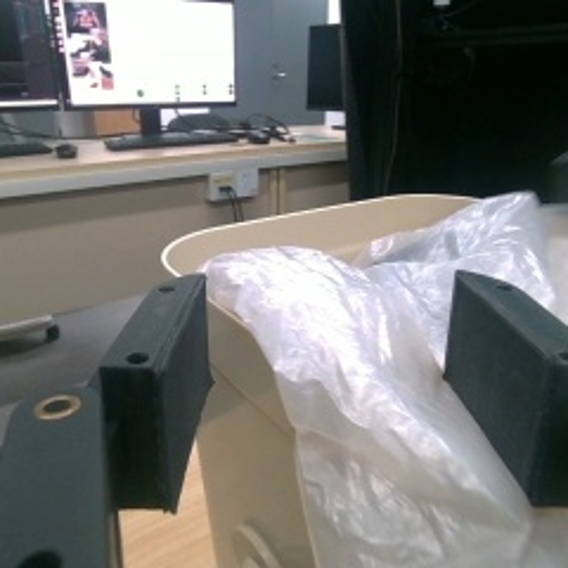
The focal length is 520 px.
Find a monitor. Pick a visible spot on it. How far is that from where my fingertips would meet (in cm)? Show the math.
Where the fingertips would meet: at (322, 317), depth ~ 11.4 cm
Monitor: at (145, 50), depth ~ 167.7 cm
Forward = object depth - fingertip depth = 167.7 - 11.4 = 156.3 cm
Right of the fingertips ~ -44.6 cm
Down from the fingertips ~ -77.1 cm
Distance = sqrt(forward**2 + right**2 + down**2) = sqrt(156.3**2 + (-44.6)**2 + (-77.1)**2) = 179.9 cm
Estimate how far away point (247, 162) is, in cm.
159.0
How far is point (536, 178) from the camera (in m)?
1.316
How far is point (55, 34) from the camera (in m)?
1.543
